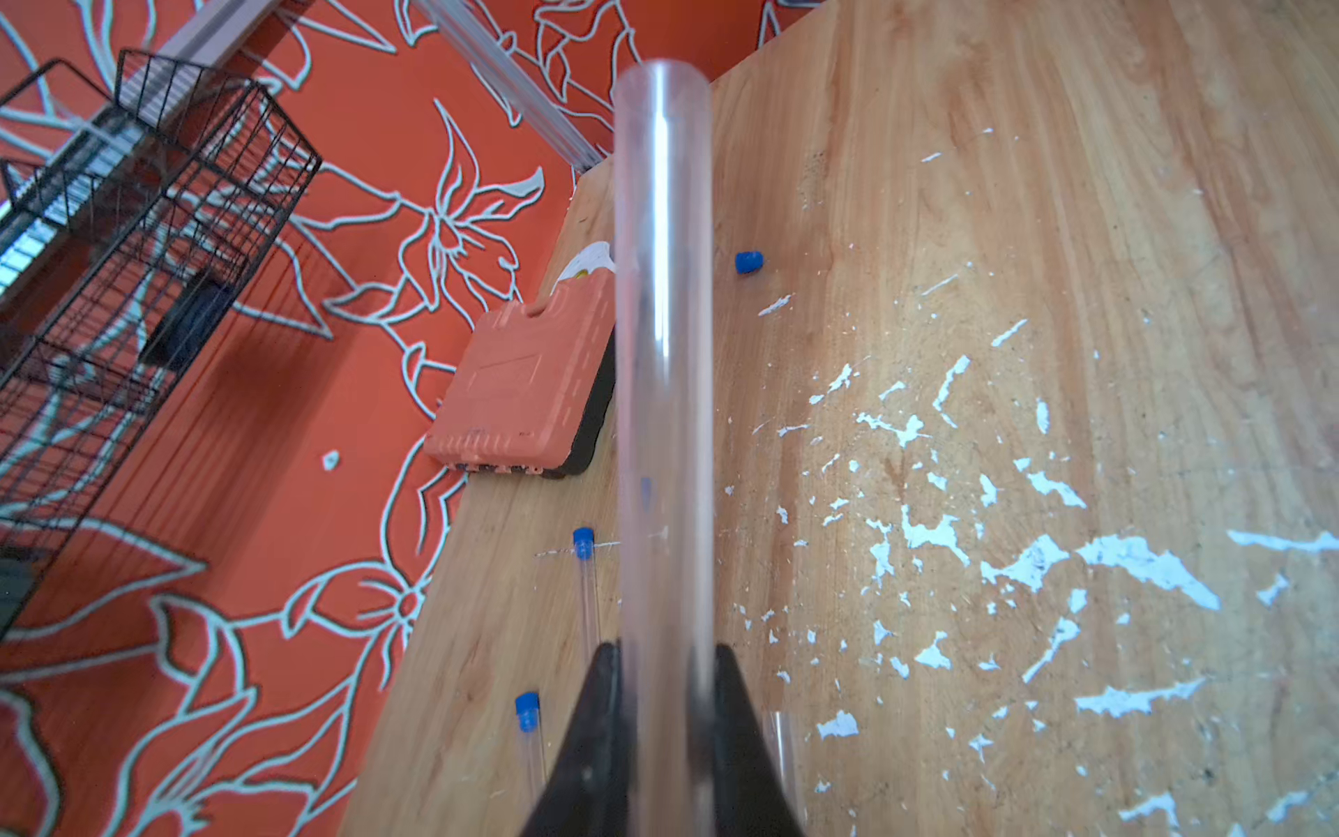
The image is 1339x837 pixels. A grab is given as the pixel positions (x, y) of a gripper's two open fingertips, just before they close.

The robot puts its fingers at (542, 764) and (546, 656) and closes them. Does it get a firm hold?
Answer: No

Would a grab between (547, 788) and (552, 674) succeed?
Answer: No

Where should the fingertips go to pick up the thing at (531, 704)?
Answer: [[530, 675], [536, 752]]

